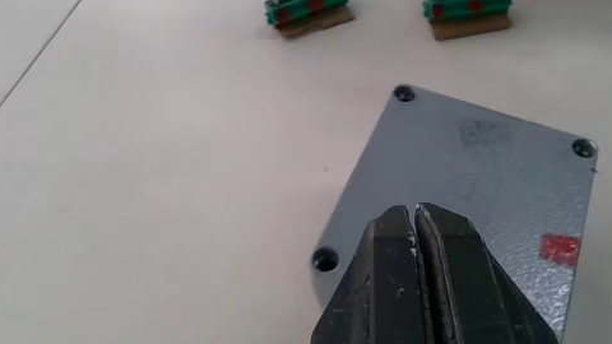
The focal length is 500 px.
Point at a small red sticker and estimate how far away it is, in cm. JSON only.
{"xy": [560, 249], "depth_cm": 13.9}
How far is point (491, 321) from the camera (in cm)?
6.3
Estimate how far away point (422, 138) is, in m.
0.159
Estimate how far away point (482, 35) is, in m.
0.273
